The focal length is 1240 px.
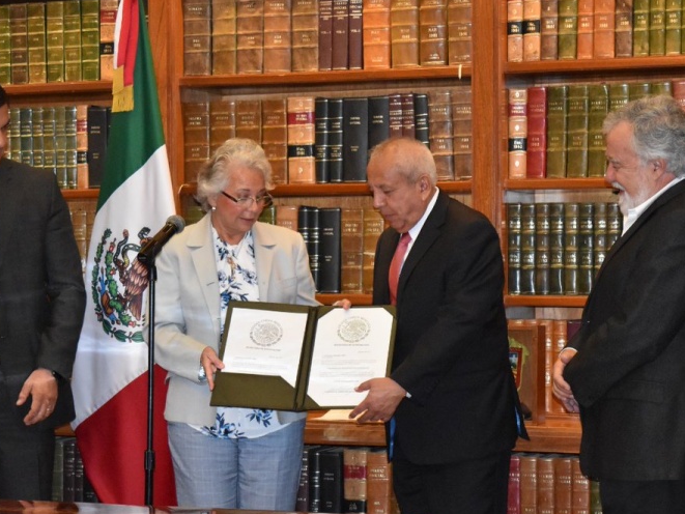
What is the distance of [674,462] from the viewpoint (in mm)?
2992

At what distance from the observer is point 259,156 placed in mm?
3489

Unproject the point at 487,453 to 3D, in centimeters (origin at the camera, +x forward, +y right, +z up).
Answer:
(342, 40, -54)

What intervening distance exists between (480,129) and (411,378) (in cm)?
130

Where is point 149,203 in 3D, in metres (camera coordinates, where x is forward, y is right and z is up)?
(4.22, -0.66, 0.18)

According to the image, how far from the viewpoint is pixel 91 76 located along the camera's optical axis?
4750mm

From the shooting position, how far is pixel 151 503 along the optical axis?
3.44m

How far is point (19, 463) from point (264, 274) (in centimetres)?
86

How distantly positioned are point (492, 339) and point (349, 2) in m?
1.59

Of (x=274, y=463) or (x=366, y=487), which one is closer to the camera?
(x=274, y=463)

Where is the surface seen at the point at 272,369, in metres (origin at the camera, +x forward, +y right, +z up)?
(3.35, -0.19, -0.31)

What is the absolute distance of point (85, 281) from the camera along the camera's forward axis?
429 centimetres

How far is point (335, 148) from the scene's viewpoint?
14.9 feet

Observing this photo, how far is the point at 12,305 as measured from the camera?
135 inches

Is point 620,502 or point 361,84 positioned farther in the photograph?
point 361,84

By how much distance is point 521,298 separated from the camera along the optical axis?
14.3ft

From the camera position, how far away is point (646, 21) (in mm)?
4248

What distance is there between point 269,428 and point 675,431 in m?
1.11

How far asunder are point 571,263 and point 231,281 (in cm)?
137

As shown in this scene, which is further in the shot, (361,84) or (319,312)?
(361,84)

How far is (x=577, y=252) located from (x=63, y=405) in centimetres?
187
